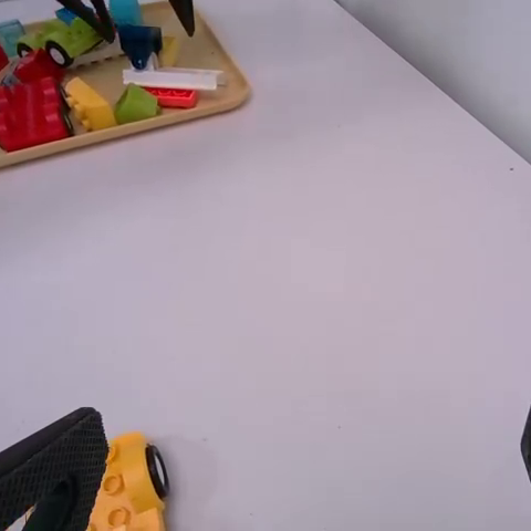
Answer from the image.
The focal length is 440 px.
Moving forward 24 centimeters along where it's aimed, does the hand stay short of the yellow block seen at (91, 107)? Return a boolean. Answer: true
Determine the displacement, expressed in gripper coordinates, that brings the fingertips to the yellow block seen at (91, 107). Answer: 8.0 inches to the left, 1.4 inches up and 13.9 inches forward
